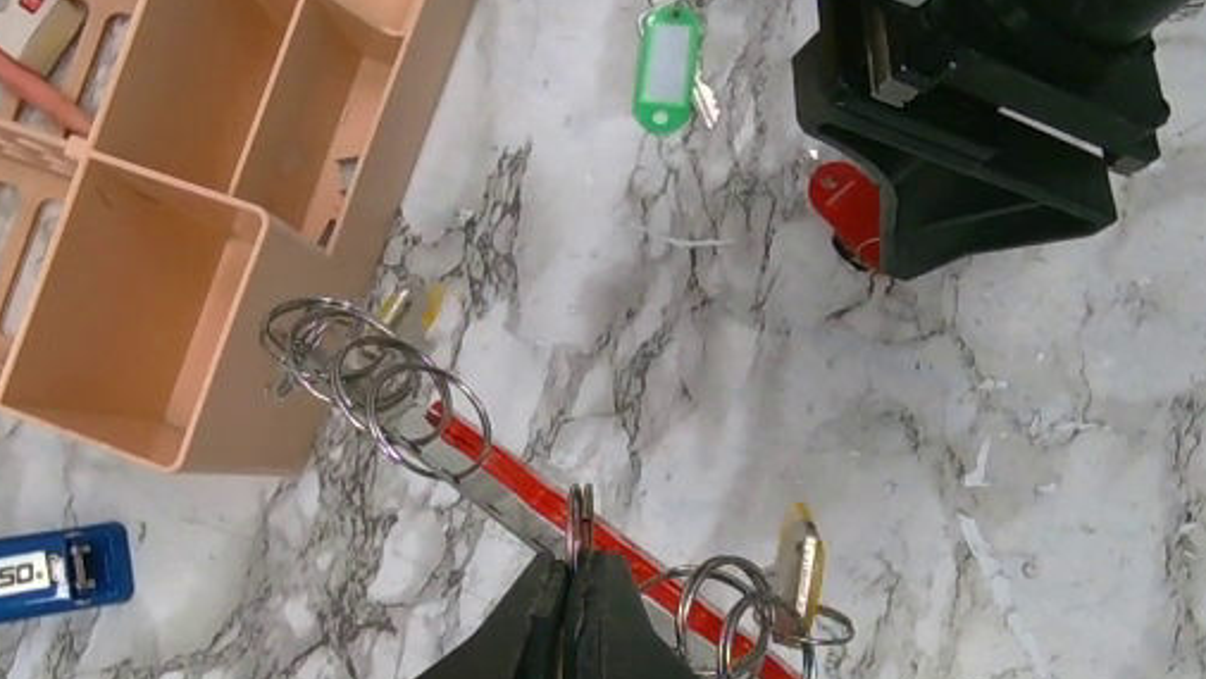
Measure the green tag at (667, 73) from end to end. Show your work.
Real span ≈ 5.0 cm
Opposite edges: (659, 134), (676, 5)
Span in pixels = √((676 − 659)² + (134 − 5)²) = 130 px
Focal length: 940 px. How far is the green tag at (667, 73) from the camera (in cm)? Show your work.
Depth = focal length × real span / span in pixels = 940 × 5.0 / 130 = 36.2 cm
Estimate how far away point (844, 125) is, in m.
0.214
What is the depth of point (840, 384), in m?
0.347
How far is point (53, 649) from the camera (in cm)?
36.9
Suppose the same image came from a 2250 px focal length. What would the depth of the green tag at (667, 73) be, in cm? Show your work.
Depth = focal length × real span / span in pixels = 2250 × 5.0 / 130 = 86.5 cm
